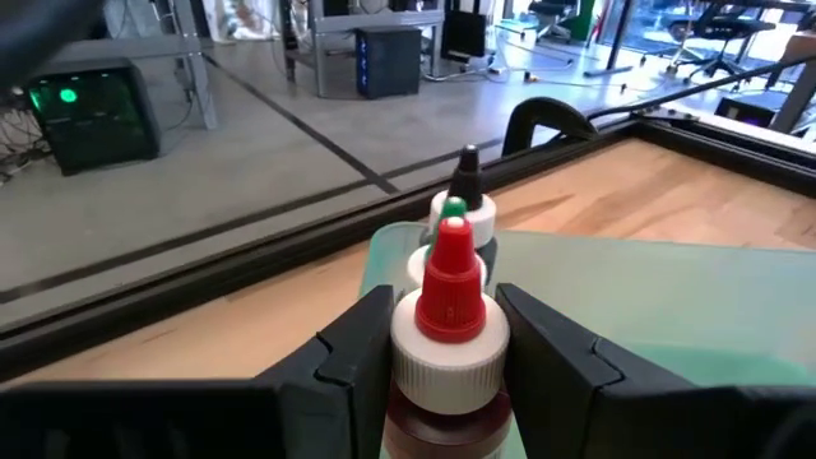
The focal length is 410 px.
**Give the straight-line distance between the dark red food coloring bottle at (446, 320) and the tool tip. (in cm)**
Estimated at 2.4 cm.

